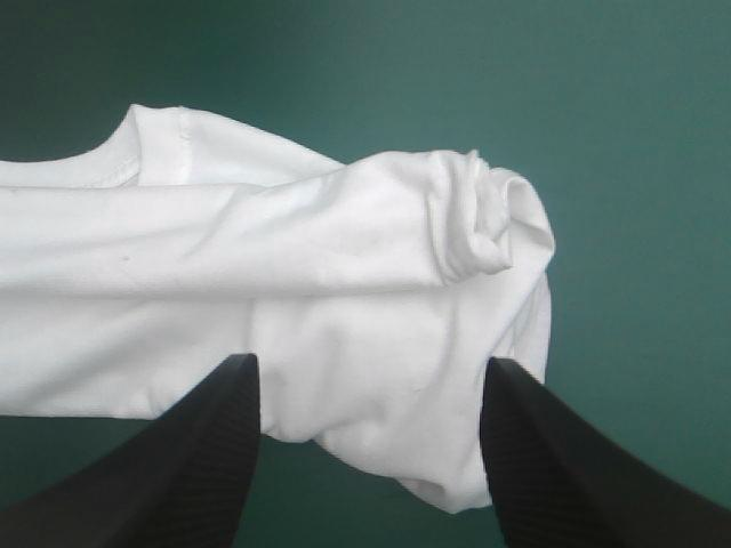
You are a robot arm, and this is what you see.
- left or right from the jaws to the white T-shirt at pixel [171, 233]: left
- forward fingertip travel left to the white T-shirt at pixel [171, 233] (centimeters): 15
